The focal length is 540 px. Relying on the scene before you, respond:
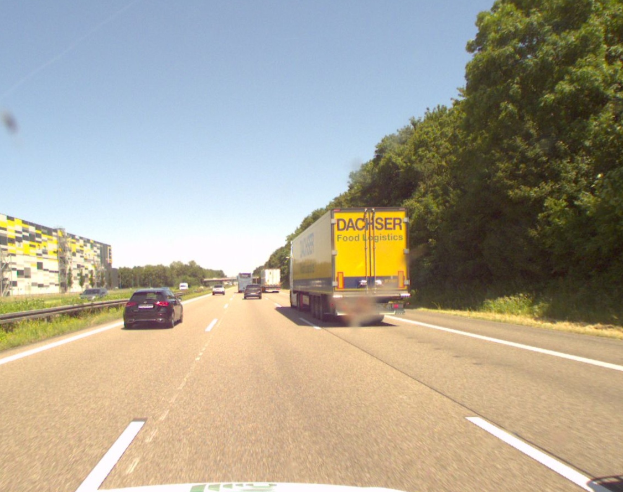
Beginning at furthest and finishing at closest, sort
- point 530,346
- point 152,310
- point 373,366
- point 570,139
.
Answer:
point 570,139, point 152,310, point 530,346, point 373,366

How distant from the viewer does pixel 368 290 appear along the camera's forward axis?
56.8 ft

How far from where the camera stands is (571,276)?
24.2 meters

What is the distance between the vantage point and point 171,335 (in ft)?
52.7

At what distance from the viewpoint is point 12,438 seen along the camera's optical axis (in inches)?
197

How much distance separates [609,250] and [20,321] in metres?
22.0

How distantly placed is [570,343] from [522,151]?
626 inches

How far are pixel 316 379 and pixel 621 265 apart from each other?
1756 cm

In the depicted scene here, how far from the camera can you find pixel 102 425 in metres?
5.48

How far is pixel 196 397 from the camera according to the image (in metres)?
7.11

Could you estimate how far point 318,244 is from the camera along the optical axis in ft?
69.6

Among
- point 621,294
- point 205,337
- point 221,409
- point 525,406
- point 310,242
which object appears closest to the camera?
point 221,409

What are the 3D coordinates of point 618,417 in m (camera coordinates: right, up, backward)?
(3.22, -1.83, -6.26)

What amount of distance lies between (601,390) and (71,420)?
681cm

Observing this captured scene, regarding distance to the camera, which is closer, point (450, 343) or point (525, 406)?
point (525, 406)

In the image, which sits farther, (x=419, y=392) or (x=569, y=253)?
(x=569, y=253)

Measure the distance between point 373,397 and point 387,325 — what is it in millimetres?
11942

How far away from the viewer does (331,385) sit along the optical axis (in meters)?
7.99

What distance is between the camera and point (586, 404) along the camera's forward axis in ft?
22.8

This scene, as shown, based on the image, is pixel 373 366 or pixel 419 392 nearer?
pixel 419 392

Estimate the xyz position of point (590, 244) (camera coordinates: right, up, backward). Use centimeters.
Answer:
(996, -5, -2165)

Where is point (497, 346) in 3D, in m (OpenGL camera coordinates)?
(4.06, -2.27, -12.82)

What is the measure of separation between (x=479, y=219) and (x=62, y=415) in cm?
2884
